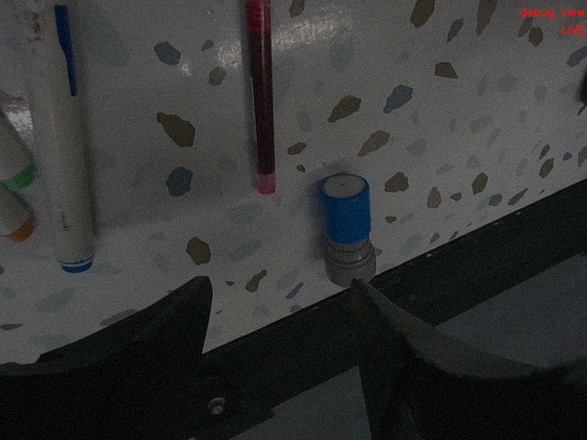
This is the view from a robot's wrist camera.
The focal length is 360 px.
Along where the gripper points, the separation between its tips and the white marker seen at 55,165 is 24mm.
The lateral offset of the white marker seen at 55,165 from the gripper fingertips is 83mm left.
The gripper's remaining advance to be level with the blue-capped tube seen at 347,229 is 47mm.
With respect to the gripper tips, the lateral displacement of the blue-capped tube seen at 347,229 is 35mm right.
